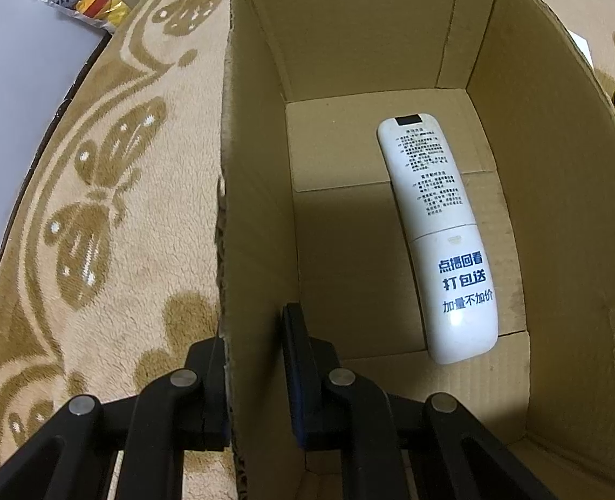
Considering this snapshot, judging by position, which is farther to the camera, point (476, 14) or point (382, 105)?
point (382, 105)

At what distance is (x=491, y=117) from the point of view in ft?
0.581

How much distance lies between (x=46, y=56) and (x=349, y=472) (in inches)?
48.66

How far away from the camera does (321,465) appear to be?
159 millimetres

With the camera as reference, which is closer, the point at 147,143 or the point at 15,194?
the point at 147,143

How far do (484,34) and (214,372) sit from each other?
0.217m

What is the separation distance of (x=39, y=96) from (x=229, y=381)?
1176 mm

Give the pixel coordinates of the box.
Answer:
[561, 199]

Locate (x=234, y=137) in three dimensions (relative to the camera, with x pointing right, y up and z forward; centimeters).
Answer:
(-2.1, 3.4, 9.4)

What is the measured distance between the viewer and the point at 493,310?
146mm

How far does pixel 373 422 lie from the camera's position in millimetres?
67

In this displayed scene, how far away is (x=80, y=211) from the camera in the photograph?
244 mm

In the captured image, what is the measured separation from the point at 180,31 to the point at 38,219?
25.5 cm

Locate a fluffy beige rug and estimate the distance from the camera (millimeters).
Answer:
[93,211], 241 millimeters

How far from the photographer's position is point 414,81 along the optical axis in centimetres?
19.6

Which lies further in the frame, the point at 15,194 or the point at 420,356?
the point at 15,194

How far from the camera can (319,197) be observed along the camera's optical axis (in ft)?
0.641

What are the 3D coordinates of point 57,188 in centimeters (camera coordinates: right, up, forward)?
(-24.8, 5.9, 26.0)

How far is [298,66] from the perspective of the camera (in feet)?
0.586
